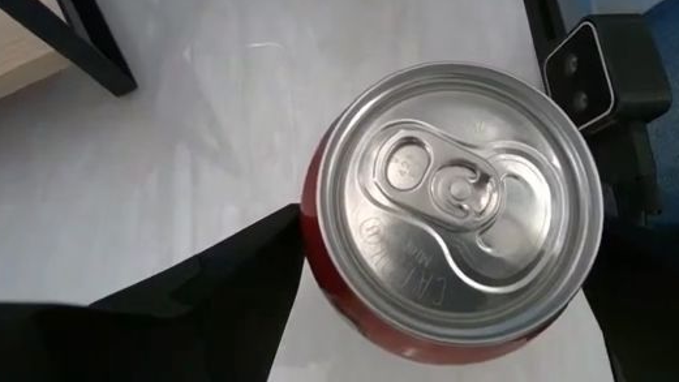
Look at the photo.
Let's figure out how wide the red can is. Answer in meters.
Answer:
0.060 m wide.
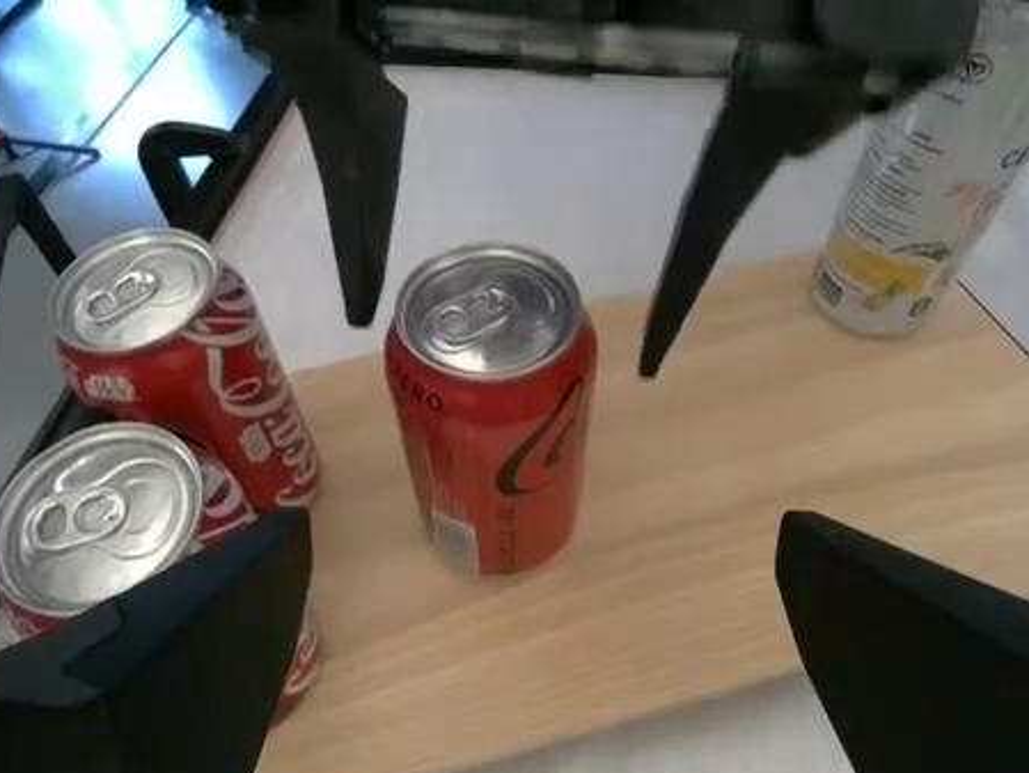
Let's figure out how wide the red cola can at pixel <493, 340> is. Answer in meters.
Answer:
0.056 m wide.
